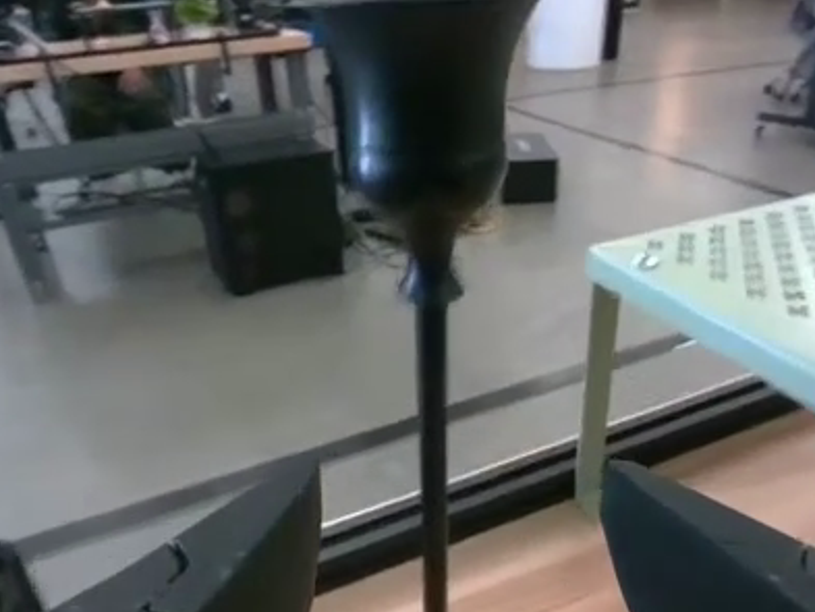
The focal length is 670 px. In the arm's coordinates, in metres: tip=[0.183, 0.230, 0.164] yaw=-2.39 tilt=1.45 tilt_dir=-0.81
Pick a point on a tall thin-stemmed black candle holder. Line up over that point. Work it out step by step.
Tall thin-stemmed black candle holder: at (430, 303)
Going straight down, the gripper lands at: (463, 605)
Gap right in the picture: about -0.005 m
Gap up in the picture: about 0.016 m
Picture right, in the arm's axes = (cos(yaw), sin(yaw)) = (cos(-2.39), sin(-2.39)) = (-0.731, -0.683)
Picture up, in the arm's axes = (-sin(yaw), cos(yaw)) = (0.683, -0.731)
Move = gap right * picture right + gap up * picture up = -0.005 * (-0.731, -0.683) + 0.016 * (0.683, -0.731) = (0.015, -0.008) m
New position = tip + move = (0.183, 0.230) + (0.015, -0.008) = (0.198, 0.222) m
Distance to move = sqrt(0.015^2 + (-0.008)^2) = 0.017 m
Lined up to begin with (within 0.02 m)? 0.017 < 0.02, so yes
